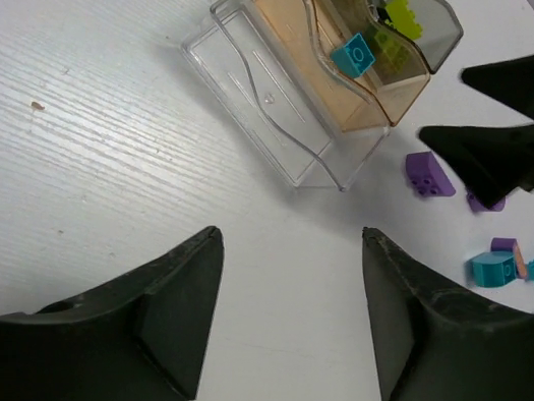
**Question:** With a gradient filter shading the lower part of the frame, which of the purple half-round lego at <425, 172> or the lime green lego at <402, 18> receives heavier shading?
**Answer:** The purple half-round lego.

**Question:** Suppose the wrist-camera picture is spun 180 degrees. Of the lime green lego at <402, 18> or the purple half-round lego at <425, 172>, which ends up closer to the image's top?
**Answer:** The purple half-round lego.

**Question:** To centre the purple half-round lego at <425, 172> by extending the frame, which side should I extend, right or left?
**Answer:** Right.

**Question:** If this photo were printed as a transparency, would the purple half-round lego at <425, 172> appear on the left or right when viewed face-up?
**Answer:** Right.

